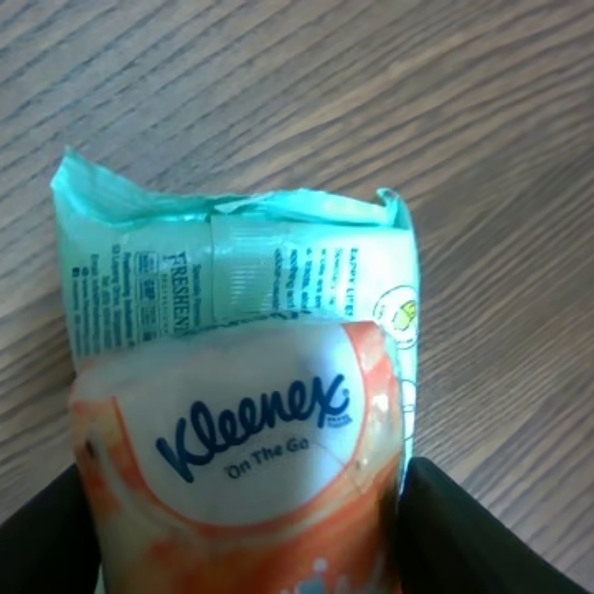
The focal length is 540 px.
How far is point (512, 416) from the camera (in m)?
0.241
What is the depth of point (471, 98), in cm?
22.6
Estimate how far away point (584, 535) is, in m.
0.253
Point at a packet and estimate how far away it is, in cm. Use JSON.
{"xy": [238, 461], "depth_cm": 7.4}
